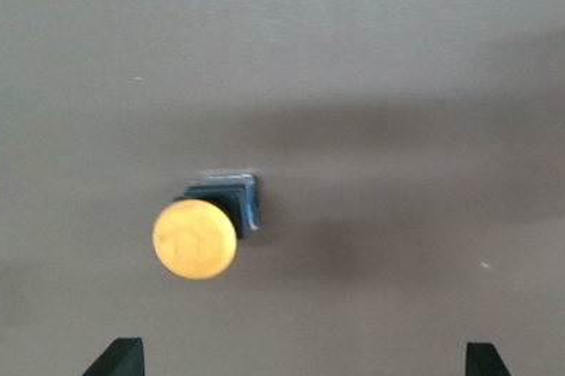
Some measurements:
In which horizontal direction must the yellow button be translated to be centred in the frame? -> right
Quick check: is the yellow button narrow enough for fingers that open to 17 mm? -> no
